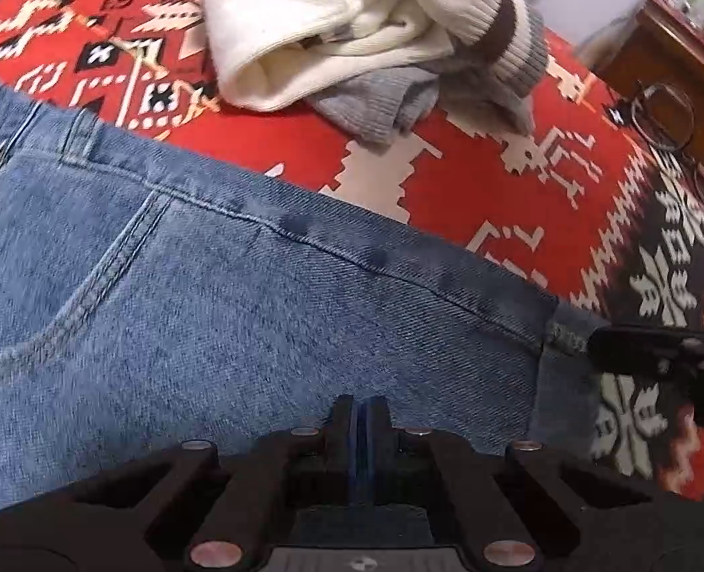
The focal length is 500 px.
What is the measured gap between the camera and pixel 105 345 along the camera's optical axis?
0.156 metres

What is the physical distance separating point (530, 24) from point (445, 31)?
0.163ft

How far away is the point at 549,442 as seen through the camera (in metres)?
0.185

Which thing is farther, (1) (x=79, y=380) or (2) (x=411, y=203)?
(2) (x=411, y=203)

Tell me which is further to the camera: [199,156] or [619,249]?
[619,249]

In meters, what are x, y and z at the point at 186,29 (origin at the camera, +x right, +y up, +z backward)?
(-0.101, 0.156, -0.261)

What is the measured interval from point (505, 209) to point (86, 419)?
216 mm

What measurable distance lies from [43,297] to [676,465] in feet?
0.972

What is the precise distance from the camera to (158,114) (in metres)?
0.225

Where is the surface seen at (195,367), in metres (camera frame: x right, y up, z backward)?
(-0.053, -0.028, -0.162)

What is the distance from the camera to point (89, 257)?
17.0 cm

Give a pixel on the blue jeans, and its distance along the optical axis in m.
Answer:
(132, 297), 0.167 m

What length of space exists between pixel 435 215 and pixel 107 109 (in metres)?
0.174

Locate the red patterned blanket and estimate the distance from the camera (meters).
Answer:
[499, 143], 0.275 meters

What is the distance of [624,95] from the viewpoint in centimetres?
71.9

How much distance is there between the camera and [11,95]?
0.189 metres

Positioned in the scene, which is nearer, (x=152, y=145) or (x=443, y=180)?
(x=152, y=145)

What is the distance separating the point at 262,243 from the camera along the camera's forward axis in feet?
0.632

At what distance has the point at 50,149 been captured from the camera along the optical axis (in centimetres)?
18.3
